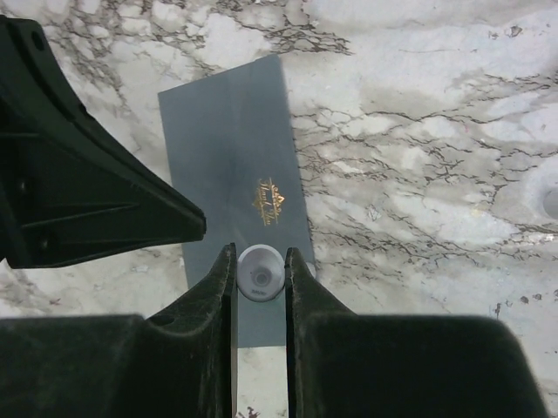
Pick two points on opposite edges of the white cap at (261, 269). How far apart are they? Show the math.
Real size ≈ 2.1 cm
Edge pixels: (261, 245), (261, 301)
Size in the image = 301 - 245 = 56 px
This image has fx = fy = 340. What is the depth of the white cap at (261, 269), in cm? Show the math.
Depth = focal length · real size / size in the image = 340 · 2.1 / 56 = 12.8 cm
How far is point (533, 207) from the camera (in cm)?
21.2
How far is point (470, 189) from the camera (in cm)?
22.3
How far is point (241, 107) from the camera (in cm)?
27.2
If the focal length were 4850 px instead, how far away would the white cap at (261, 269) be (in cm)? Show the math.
Depth = focal length · real size / size in the image = 4850 · 2.1 / 56 = 181.9 cm
